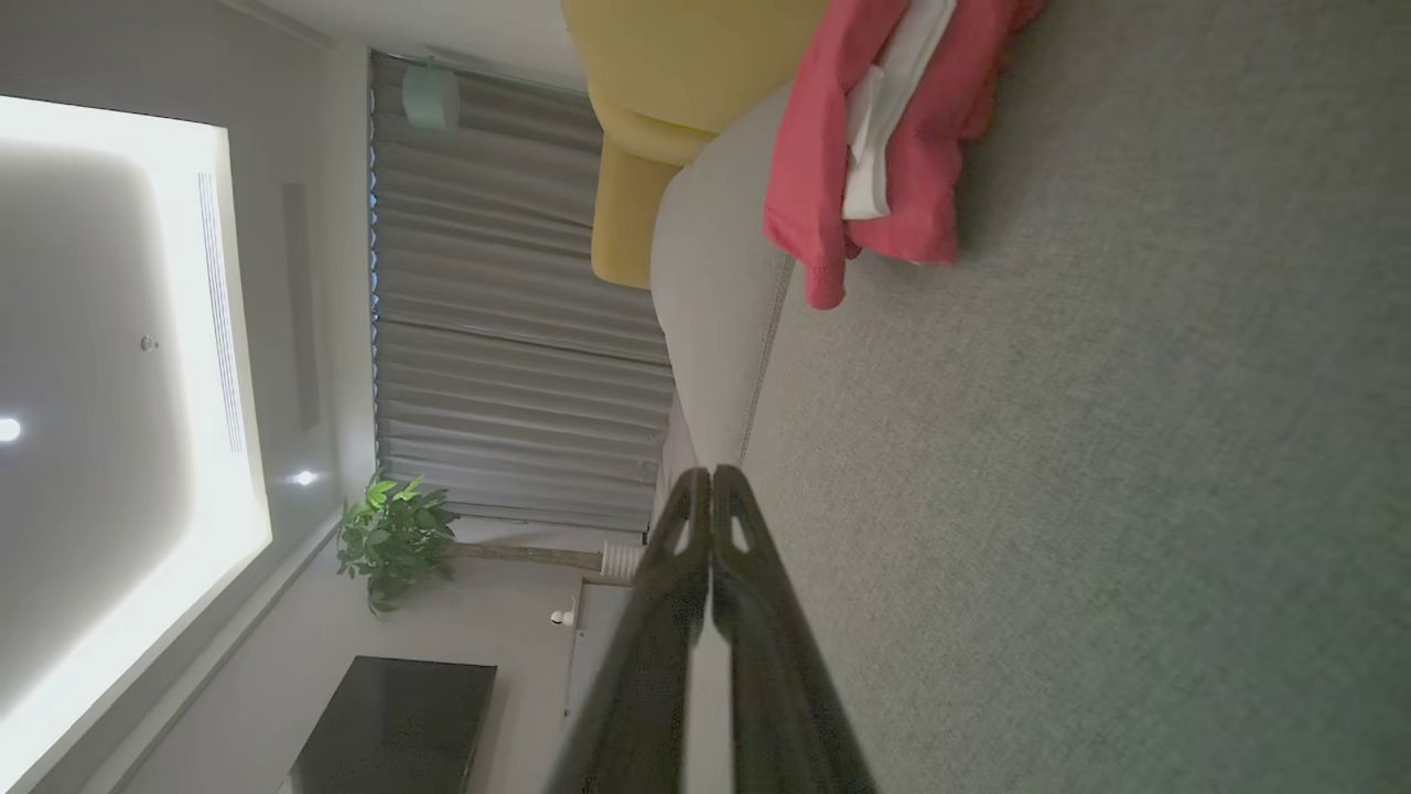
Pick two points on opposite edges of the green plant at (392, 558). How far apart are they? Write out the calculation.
True span ≈ 70.4 cm
Opposite edges: (388, 611), (399, 491)
Apparent span = √((399 − 388)² + (611 − 491)²) = 121 px
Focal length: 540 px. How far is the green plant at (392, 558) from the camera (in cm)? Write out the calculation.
Depth = focal length × true span / apparent span = 540 × 70.4 / 121 = 314.2 cm
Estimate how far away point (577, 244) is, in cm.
348.1
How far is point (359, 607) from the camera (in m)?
3.106
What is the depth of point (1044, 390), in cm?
15.1
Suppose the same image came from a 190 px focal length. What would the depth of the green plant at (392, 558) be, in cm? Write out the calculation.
Depth = focal length × true span / apparent span = 190 × 70.4 / 121 = 110.5 cm
